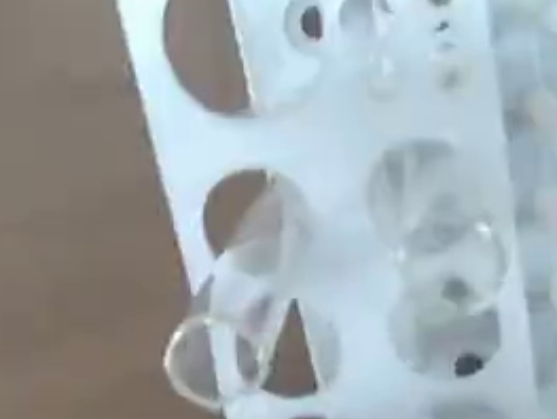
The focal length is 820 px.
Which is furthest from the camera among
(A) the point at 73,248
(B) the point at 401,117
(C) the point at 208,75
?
(A) the point at 73,248

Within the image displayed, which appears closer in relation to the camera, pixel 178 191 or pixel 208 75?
pixel 178 191

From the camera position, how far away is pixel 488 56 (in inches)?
5.94

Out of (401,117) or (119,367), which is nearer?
(401,117)

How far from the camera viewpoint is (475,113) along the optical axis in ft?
0.505

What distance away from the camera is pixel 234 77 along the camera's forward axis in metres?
0.263

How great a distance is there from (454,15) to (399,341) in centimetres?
6.6

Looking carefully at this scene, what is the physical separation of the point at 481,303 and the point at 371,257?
0.080 feet

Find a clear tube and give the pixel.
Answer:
(238, 312)

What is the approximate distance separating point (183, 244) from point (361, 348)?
0.142 ft

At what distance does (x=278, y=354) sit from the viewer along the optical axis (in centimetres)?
28.5

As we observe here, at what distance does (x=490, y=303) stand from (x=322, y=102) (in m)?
0.052

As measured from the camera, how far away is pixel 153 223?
0.281 metres

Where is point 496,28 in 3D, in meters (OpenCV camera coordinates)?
(0.062, -0.051, 0.234)

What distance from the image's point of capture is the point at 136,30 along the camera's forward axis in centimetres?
16.4

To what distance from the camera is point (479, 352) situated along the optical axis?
16.8 centimetres

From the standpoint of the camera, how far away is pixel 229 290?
0.548ft

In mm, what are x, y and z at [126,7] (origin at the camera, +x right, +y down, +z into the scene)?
(-28, -38, 163)
